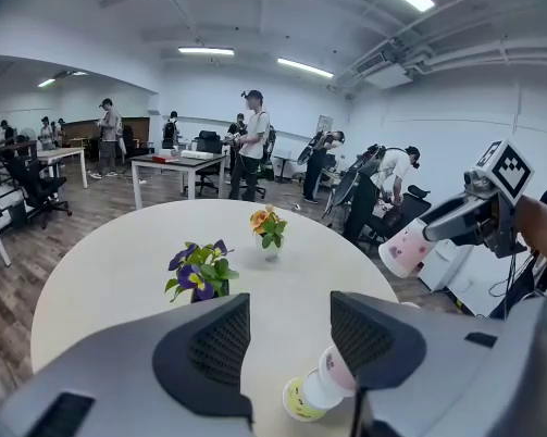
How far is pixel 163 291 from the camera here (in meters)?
0.31

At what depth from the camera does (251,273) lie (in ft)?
1.38

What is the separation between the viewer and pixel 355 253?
575 millimetres

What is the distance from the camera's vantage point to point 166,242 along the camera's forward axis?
0.46 m

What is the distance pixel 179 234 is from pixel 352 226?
1.91 meters

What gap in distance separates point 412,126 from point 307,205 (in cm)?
254.3

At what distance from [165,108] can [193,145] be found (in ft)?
10.81

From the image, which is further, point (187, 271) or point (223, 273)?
point (223, 273)

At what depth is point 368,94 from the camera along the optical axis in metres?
3.38

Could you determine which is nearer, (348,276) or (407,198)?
(348,276)

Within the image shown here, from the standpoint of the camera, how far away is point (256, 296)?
1.163 feet

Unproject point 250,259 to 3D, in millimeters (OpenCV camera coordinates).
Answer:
(-67, 119, 472)

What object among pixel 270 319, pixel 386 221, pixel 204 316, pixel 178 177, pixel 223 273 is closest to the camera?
pixel 204 316

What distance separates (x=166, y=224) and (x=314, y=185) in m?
3.45

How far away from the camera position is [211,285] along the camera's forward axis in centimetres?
21.7

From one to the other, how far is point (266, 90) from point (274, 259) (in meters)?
5.11

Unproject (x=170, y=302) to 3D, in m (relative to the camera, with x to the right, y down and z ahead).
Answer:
(-0.215, 0.173, 0.293)

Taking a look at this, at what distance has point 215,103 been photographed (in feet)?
13.20

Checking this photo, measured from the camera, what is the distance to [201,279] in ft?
0.72

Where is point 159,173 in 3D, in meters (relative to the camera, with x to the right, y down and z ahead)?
(-2.967, -1.144, 3.774)

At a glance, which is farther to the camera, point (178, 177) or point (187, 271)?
point (178, 177)

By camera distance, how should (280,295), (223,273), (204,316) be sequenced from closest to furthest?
(204,316)
(223,273)
(280,295)

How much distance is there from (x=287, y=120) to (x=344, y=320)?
522.8 centimetres
